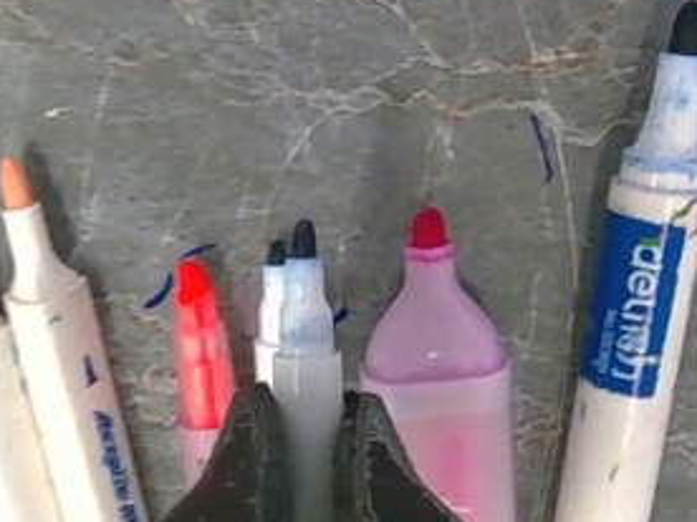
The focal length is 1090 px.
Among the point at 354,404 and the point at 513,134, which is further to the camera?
the point at 513,134

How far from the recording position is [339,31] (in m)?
0.162

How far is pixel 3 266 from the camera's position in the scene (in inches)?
6.62

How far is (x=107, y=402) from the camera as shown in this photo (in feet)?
0.556

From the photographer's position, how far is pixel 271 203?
16.9 cm

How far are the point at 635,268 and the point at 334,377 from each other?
0.052m

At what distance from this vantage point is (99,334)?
0.169 metres

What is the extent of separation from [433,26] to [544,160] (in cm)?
2.7

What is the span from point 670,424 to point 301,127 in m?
0.081

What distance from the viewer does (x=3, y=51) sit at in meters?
0.159

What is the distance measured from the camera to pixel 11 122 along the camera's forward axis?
0.162 meters

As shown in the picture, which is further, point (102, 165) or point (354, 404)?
point (102, 165)

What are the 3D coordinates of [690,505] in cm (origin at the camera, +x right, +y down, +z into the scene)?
(6.0, 4.3, 19.1)

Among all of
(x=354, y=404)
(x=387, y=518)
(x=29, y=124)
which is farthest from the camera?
(x=29, y=124)

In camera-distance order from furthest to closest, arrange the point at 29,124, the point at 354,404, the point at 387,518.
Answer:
the point at 29,124
the point at 354,404
the point at 387,518

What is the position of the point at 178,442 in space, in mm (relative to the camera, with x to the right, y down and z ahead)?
(-28, 30, 178)

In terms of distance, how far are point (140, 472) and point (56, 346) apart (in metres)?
0.031

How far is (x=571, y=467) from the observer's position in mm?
177

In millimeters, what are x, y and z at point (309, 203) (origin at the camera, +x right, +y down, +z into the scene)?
(-6, -9, 169)

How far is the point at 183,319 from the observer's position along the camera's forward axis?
0.557 feet

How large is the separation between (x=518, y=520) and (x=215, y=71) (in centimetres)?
9.2

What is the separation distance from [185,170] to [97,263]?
0.020 m

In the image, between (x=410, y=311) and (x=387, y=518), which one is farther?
(x=410, y=311)
